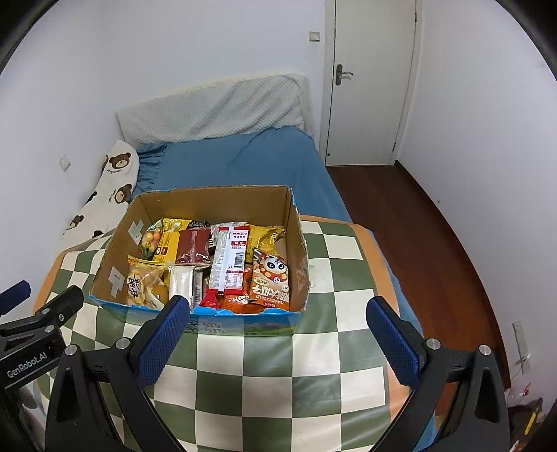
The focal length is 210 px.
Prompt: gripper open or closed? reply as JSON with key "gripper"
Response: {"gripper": "open"}

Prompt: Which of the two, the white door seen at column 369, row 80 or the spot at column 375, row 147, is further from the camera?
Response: spot at column 375, row 147

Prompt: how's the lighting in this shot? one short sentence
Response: The room is brightly and evenly lit.

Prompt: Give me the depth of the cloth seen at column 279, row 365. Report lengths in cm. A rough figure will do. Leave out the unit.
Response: 30

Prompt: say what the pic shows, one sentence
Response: A cardboard box of packaged snacks sits on a green and white checkered surface, with a bed and a white door behind it and black gripper fingers in the foreground.

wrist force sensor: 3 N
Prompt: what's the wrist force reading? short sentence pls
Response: The wrist force sensor reads 3 N.

